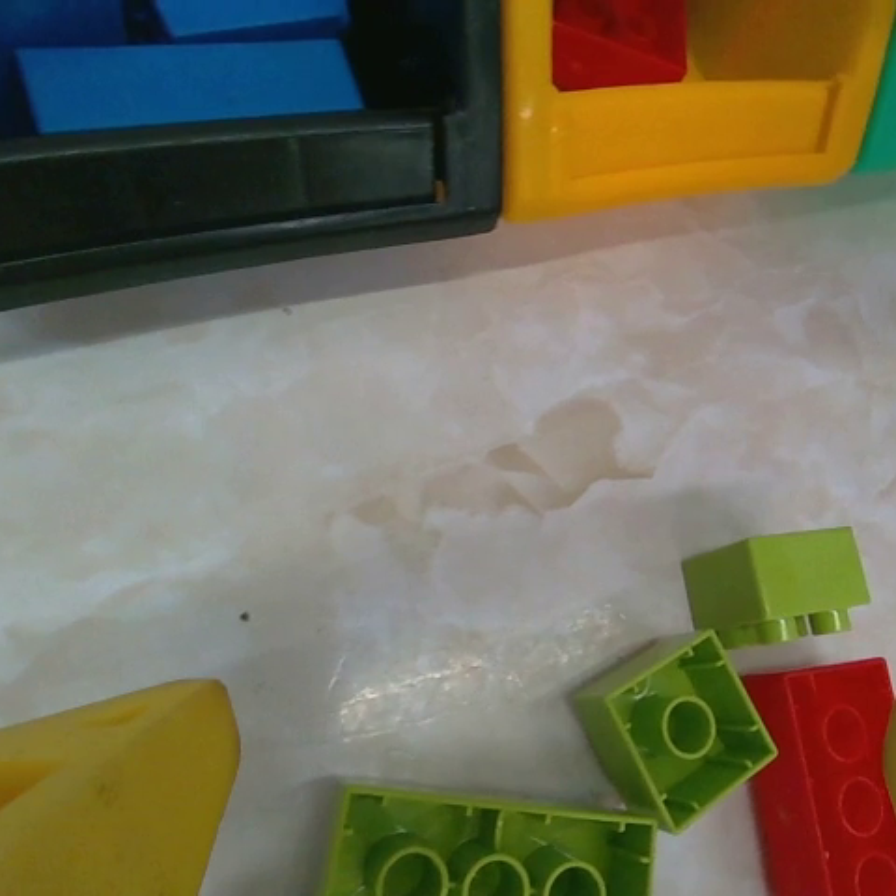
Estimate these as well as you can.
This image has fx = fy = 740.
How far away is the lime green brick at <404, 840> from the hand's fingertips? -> 65 mm
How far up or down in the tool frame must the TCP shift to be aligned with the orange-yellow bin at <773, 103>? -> 71 mm up
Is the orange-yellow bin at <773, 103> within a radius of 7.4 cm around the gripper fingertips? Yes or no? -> No
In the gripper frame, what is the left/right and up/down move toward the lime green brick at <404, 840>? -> 29 mm left / 54 mm down
